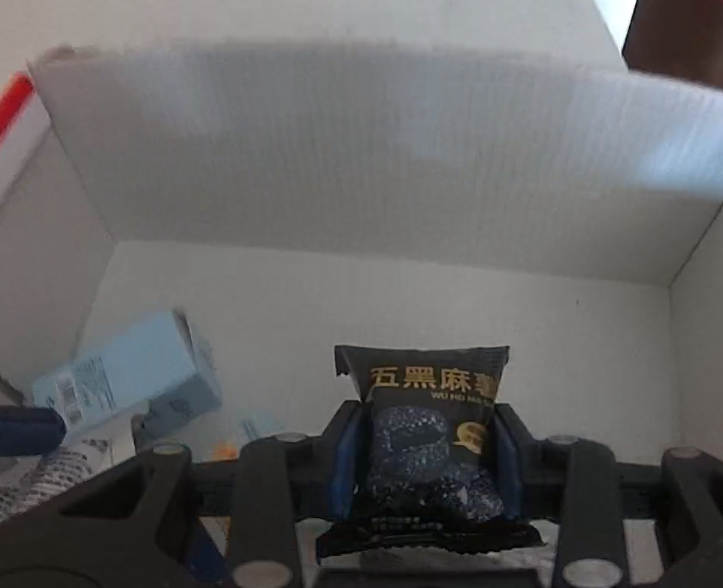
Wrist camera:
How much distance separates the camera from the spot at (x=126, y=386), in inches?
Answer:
The spot at (x=126, y=386) sits about 7.6 inches away.
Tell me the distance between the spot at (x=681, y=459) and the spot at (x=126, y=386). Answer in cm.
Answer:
18.0 centimetres
